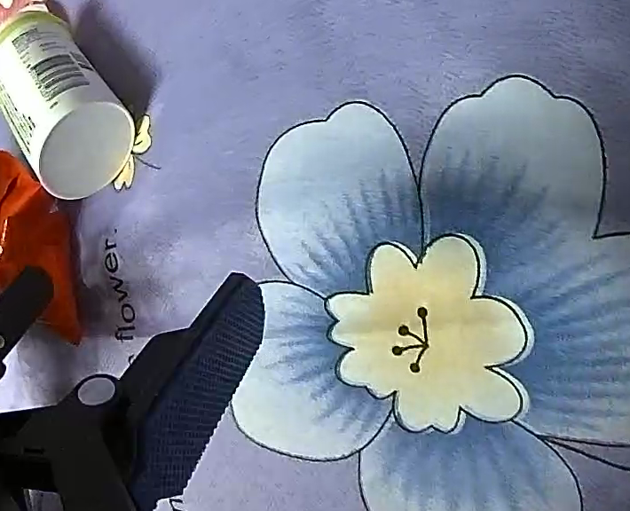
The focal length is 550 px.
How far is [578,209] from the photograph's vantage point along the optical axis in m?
0.14

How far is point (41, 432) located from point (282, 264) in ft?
0.41

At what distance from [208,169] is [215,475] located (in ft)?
0.43

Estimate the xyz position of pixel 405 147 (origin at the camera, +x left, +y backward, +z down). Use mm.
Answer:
(-28, -165, -33)

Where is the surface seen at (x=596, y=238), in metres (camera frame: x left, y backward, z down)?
(-0.076, -0.134, -0.003)

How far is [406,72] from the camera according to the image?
0.534ft

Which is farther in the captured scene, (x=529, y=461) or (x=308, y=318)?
(x=308, y=318)

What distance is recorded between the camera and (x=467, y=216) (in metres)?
0.16

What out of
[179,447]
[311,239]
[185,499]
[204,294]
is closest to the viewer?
[179,447]

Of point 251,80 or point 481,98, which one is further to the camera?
point 251,80

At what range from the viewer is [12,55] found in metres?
0.22

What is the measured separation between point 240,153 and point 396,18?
0.08 m

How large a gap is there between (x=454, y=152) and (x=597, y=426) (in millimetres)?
93

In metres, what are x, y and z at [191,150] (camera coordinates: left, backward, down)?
(0.051, -0.216, -0.040)

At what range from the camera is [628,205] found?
128mm

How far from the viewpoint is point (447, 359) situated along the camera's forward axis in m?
0.16

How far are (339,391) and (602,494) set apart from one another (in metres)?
0.09

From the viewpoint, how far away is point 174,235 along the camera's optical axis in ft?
0.73

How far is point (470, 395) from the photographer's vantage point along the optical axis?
16.1 cm

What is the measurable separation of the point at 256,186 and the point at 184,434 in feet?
0.39

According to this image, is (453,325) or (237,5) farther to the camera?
(237,5)

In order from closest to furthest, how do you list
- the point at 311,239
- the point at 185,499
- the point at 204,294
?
the point at 311,239
the point at 204,294
the point at 185,499

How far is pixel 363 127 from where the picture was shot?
172 mm
